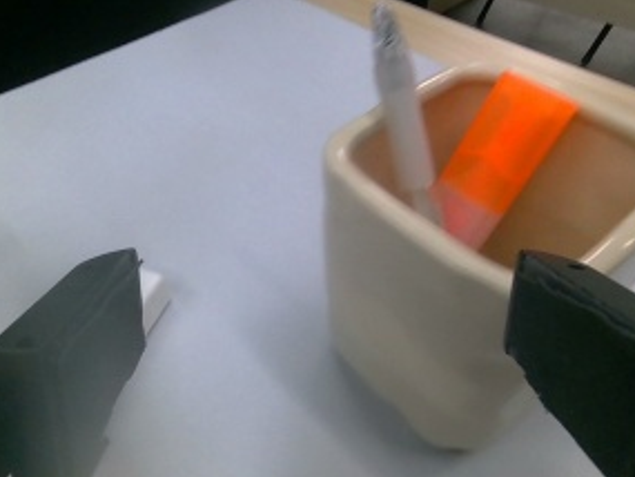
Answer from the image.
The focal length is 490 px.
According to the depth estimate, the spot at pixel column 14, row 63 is 61.0 centimeters from the camera.
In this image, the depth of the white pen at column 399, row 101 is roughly 14.3 centimeters.
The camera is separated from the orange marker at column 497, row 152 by 15.7 centimeters.
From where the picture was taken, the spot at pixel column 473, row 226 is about 16.4 centimeters away.
